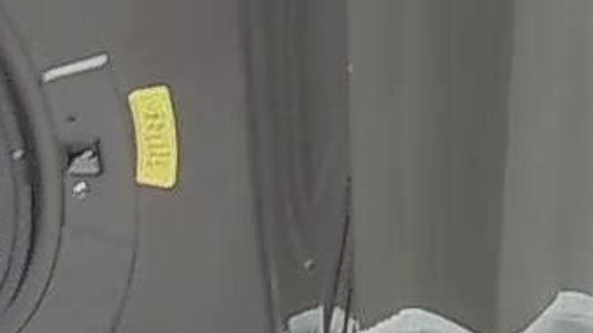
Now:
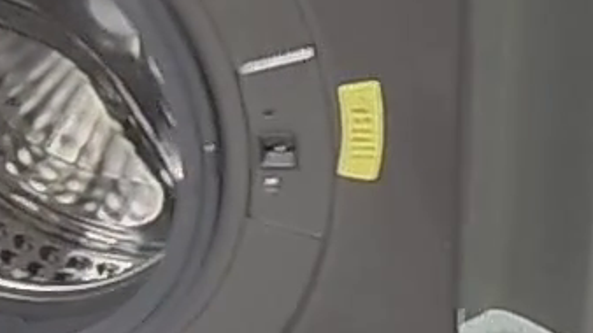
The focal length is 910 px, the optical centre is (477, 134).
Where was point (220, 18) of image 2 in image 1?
[20, 26]
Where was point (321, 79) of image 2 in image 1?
[115, 86]
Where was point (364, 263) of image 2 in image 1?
[169, 269]
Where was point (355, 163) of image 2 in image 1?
[152, 170]
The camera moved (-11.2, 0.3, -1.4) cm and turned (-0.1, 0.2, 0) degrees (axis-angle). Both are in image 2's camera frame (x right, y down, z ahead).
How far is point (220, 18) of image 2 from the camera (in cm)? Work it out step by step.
Match in image 1: (20, 26)
Lens distortion: too large to triangulate
Estimated depth ≈ 47.5 cm
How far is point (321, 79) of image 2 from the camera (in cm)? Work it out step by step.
Match in image 1: (115, 86)
Lens distortion: too large to triangulate
Estimated depth ≈ 48.3 cm
